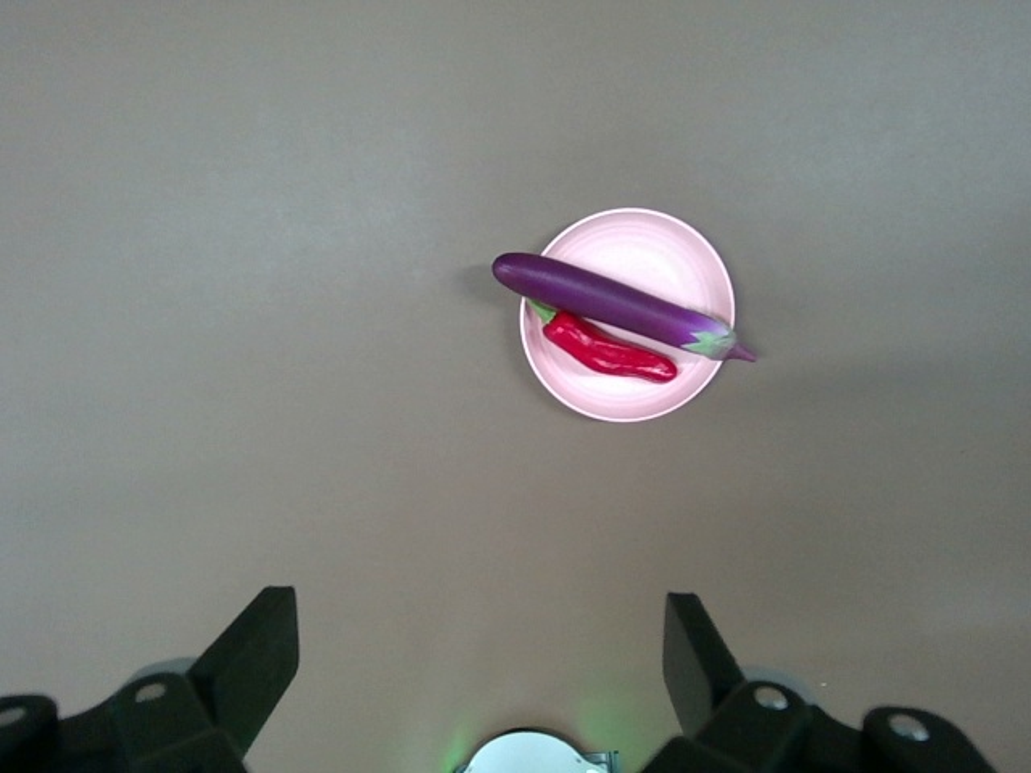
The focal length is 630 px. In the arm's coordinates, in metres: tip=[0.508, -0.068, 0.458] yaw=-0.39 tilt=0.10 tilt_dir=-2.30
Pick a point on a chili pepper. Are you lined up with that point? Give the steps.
Chili pepper: pixel (582, 338)
Spot straight below the gripper: (526, 369)
Offset right in the picture ~ 0.053 m
Offset up in the picture ~ 0.035 m
Picture right, in the arm's axes = (cos(yaw), sin(yaw)) = (cos(-0.39), sin(-0.39)) = (0.925, -0.380)
Picture up, in the arm's axes = (-sin(yaw), cos(yaw)) = (0.380, 0.925)
Move = offset right * picture right + offset up * picture up = 0.053 * (0.925, -0.380) + 0.035 * (0.380, 0.925) = (0.062, 0.012) m
Target = tip + move = (0.508, -0.068) + (0.062, 0.012) = (0.570, -0.056) m
Distance to move = sqrt(0.062**2 + 0.012**2) = 0.063 m
Lined up (within 0.02 m)? 0.063 >= 0.02, so no
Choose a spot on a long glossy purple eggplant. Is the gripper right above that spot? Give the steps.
Long glossy purple eggplant: pixel (577, 290)
Spot straight below the gripper: (526, 369)
Offset right in the picture ~ 0.048 m
Offset up in the picture ~ 0.078 m
Picture right, in the arm's axes = (cos(yaw), sin(yaw)) = (cos(-0.39), sin(-0.39)) = (0.925, -0.380)
Picture up, in the arm's axes = (-sin(yaw), cos(yaw)) = (0.380, 0.925)
Move = offset right * picture right + offset up * picture up = 0.048 * (0.925, -0.380) + 0.078 * (0.380, 0.925) = (0.074, 0.054) m
Target = tip + move = (0.508, -0.068) + (0.074, 0.054) = (0.582, -0.014) m
Distance to move = sqrt(0.074**2 + 0.054**2) = 0.092 m
Lined up (within 0.02 m)? 0.092 >= 0.02, so no
